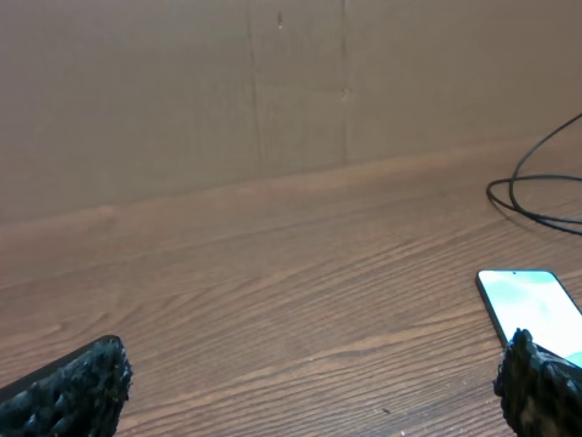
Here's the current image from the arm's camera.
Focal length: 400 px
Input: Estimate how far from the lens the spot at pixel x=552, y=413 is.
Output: 7.5 cm
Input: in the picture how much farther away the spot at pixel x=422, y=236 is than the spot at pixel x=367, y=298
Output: 8.7 cm
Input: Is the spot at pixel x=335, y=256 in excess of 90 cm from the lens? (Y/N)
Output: N
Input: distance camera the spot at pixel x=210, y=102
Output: 55.1 cm
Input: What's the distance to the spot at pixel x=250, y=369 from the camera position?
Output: 31.0 cm
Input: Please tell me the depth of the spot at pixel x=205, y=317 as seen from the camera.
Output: 36.6 cm
